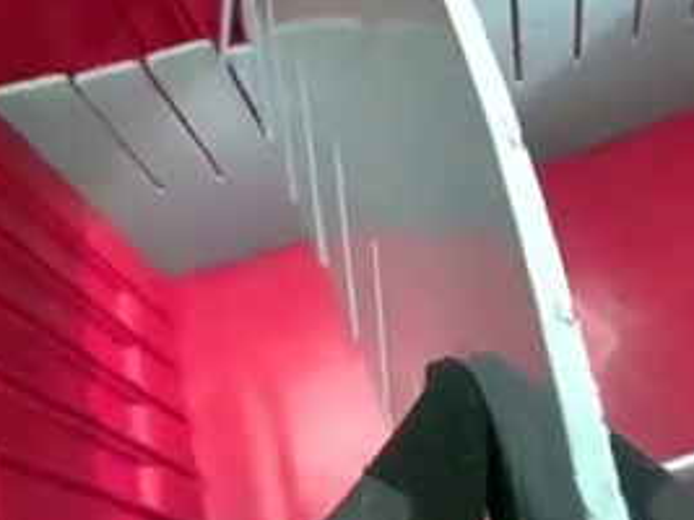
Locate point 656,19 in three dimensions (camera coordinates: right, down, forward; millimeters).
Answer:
(123, -95, 326)

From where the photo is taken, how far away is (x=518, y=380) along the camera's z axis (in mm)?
79

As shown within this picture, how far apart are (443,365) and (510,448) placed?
0.023 m

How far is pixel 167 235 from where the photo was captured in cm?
37.6

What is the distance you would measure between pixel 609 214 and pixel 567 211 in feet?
0.061

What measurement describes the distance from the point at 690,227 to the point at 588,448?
326 millimetres

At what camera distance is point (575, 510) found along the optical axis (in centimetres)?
6.8

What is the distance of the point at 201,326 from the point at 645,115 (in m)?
0.224

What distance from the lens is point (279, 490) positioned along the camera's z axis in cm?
34.9

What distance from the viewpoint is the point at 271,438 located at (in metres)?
0.359

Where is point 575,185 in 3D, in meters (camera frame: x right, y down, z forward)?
(0.106, -0.034, 0.381)

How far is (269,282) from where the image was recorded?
393mm

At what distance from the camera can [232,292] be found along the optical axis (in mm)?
395

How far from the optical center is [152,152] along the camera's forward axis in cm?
33.3

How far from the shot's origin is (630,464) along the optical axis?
0.249 feet

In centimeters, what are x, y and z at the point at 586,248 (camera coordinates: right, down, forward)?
(10.6, -0.5, 36.7)
